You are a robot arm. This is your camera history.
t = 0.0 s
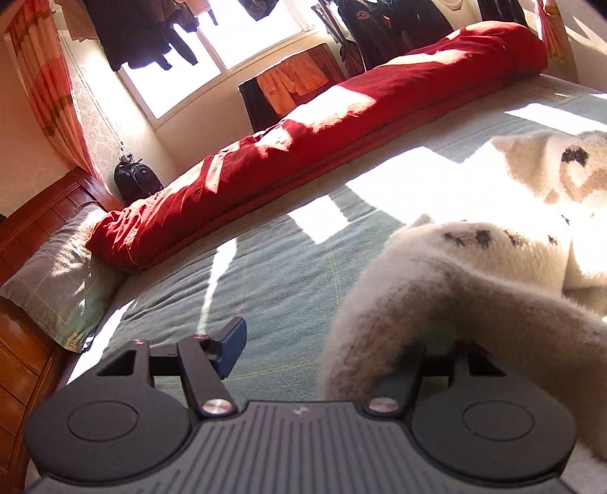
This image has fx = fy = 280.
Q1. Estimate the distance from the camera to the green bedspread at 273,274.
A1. 45.1 centimetres

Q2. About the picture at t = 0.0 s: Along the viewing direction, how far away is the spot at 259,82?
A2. 147.0 centimetres

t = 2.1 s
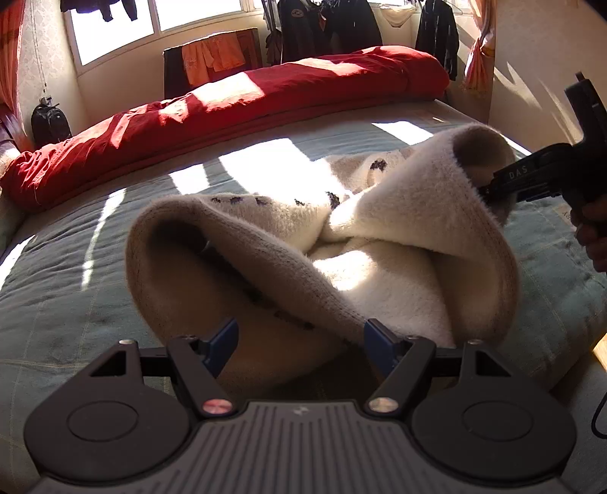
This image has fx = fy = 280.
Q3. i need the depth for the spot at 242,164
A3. 61.9 centimetres

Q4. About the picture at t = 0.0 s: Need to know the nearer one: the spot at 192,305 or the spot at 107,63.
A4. the spot at 192,305

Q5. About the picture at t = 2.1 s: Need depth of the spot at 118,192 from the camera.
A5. 64.2 centimetres

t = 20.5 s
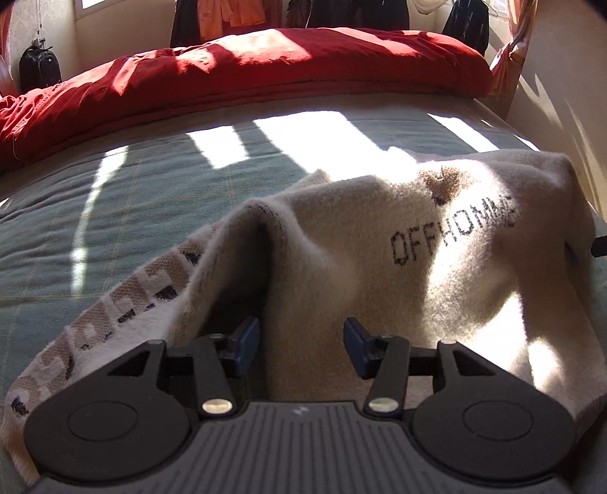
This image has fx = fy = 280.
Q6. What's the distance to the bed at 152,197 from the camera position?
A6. 36.9 centimetres

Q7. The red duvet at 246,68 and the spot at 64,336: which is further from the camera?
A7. the red duvet at 246,68

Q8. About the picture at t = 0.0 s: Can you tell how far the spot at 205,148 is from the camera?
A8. 219.4 centimetres

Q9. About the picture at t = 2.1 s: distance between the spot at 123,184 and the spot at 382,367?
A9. 81.8 centimetres

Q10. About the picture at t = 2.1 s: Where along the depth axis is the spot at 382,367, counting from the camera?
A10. 10.5 centimetres

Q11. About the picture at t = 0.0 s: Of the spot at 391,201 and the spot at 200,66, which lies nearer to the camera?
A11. the spot at 391,201

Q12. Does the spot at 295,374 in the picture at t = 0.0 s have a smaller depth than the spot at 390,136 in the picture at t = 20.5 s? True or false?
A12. true

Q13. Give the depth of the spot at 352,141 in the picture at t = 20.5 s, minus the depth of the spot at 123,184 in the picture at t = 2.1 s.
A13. -20.0 centimetres

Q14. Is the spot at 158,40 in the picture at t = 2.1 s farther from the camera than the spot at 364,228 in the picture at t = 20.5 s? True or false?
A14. true

